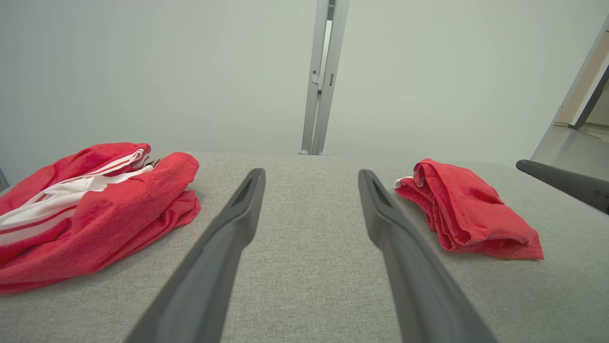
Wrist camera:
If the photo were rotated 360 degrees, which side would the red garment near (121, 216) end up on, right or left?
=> Left
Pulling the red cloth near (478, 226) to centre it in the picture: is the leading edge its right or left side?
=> Left
